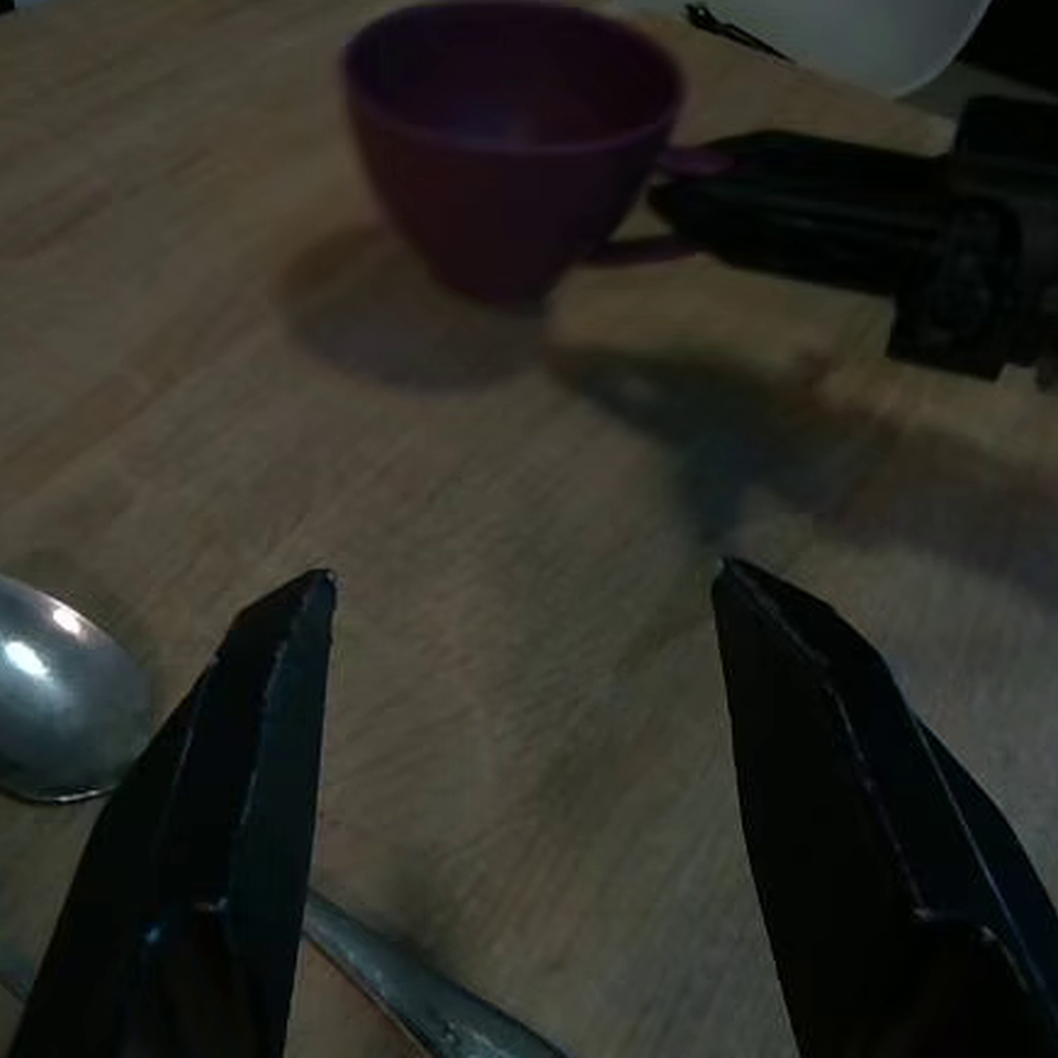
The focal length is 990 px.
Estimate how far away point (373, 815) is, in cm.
22.6
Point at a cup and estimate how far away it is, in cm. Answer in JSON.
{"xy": [511, 120], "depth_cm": 29.2}
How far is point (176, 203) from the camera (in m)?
0.39
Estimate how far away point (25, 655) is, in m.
0.22
